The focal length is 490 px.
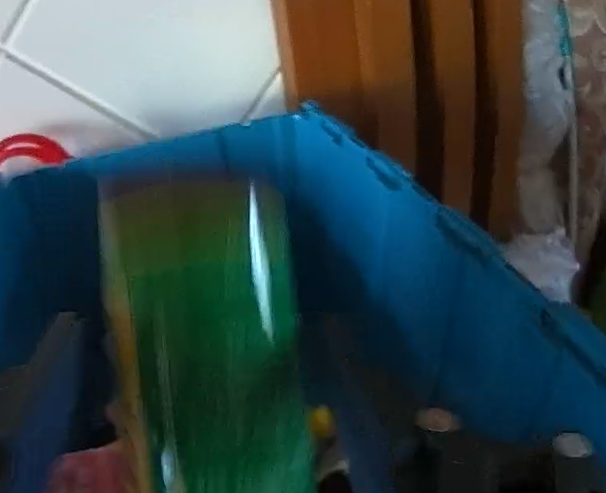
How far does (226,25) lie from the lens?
73.3cm

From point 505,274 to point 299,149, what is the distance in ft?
1.197

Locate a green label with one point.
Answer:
(211, 367)

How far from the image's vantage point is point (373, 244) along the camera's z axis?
442 mm

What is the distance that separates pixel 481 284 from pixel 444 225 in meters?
0.055

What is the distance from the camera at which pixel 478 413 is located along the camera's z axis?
0.308 m

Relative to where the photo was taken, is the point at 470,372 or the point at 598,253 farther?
the point at 598,253

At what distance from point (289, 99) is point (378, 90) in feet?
0.475

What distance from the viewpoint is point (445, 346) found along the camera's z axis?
34.4cm

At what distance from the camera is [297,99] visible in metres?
0.738

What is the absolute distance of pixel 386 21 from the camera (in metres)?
0.689

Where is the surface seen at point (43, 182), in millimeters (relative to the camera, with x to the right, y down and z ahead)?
(-305, -72, 517)

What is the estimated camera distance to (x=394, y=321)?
425 millimetres

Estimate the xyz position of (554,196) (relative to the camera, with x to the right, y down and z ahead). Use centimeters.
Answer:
(58.5, -9.7, 101.7)

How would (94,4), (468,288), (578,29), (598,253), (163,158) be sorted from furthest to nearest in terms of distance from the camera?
1. (598,253)
2. (578,29)
3. (94,4)
4. (163,158)
5. (468,288)

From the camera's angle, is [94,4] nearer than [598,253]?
Yes

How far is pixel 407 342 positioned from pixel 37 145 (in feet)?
1.896

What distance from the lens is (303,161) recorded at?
23.06 inches
